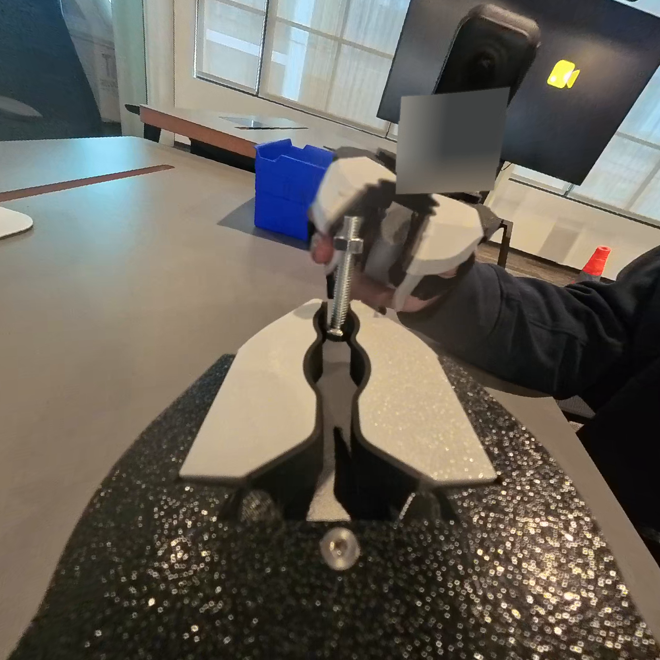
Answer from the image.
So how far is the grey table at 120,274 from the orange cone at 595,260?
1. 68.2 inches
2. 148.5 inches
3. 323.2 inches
1
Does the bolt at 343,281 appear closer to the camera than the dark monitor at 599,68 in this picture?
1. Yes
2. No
1
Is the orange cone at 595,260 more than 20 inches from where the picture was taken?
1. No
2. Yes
2
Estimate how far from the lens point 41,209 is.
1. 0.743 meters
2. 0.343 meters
2
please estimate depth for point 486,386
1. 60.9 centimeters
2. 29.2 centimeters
2
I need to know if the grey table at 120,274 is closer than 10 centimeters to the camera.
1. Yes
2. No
2
